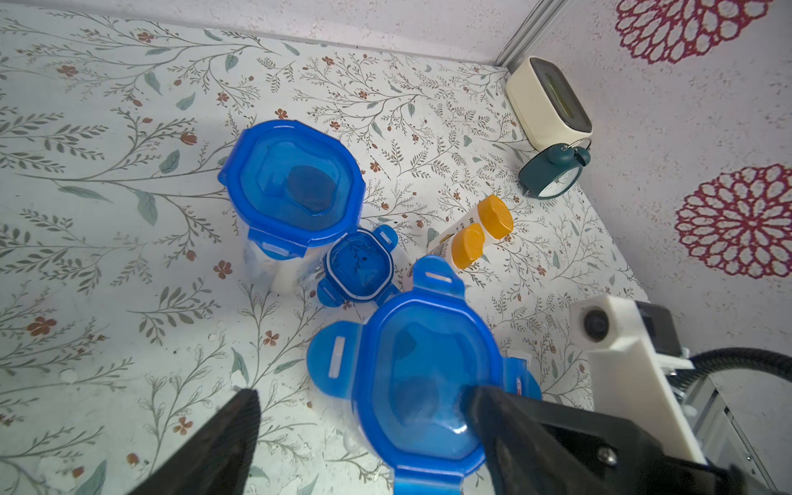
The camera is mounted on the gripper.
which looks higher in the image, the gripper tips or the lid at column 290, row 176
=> the lid at column 290, row 176
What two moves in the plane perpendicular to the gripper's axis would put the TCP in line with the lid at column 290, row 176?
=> 56 millimeters left and 44 millimeters up
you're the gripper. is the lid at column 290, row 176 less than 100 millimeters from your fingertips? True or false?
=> false
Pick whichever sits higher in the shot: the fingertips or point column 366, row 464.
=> the fingertips
